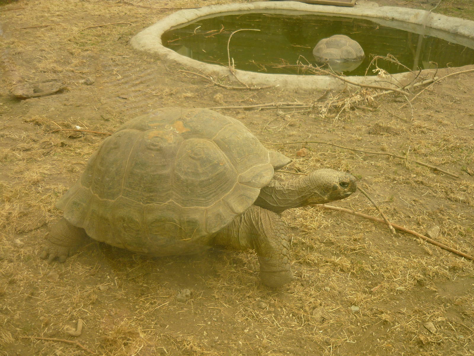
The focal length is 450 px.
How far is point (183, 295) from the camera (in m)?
1.833
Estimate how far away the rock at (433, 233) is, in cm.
225.2
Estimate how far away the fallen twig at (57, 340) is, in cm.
180.2
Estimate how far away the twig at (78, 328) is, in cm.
186.5
